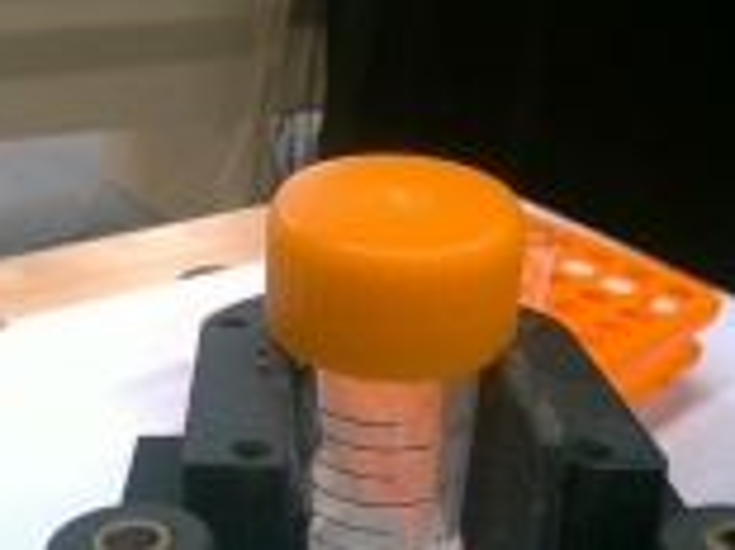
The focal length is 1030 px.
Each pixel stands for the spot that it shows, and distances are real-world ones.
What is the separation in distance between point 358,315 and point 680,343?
0.43 metres

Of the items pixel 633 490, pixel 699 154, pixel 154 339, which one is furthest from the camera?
pixel 699 154

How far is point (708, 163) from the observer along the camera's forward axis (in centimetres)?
130.3

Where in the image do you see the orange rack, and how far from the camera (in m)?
(628,301), 0.499 m

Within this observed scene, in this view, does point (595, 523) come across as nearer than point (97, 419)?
Yes

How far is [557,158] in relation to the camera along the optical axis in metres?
1.48

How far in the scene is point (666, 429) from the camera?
0.49m

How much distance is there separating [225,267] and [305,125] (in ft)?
4.55

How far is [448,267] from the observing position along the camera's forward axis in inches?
3.50

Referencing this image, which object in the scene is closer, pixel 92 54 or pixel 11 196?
pixel 92 54

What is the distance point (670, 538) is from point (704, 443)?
1.413 ft

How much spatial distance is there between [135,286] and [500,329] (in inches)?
19.76

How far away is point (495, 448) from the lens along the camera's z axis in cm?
9.4

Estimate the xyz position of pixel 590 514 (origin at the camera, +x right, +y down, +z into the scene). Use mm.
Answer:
(17, 18, 80)

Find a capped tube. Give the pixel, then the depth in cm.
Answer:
(381, 514), 9.6 cm

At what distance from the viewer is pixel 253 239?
0.67 metres

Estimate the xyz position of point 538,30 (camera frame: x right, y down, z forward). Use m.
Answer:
(0.229, -0.331, 1.479)

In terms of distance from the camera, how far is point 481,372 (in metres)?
0.10

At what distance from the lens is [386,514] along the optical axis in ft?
0.32
